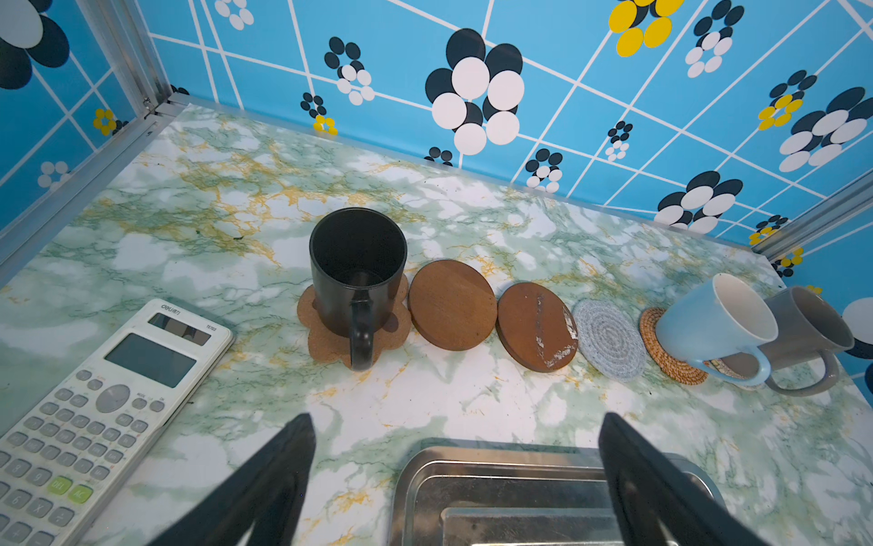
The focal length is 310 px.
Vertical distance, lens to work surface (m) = 0.321
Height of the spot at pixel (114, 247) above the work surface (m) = 0.000
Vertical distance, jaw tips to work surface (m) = 0.220
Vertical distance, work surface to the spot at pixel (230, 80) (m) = 0.022
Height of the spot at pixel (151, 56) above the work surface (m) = 0.031
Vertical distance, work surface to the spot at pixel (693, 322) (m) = 0.069
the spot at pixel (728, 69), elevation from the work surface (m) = 0.240
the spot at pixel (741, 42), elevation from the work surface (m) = 0.271
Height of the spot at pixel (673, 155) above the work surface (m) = 0.109
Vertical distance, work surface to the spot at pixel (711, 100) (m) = 0.200
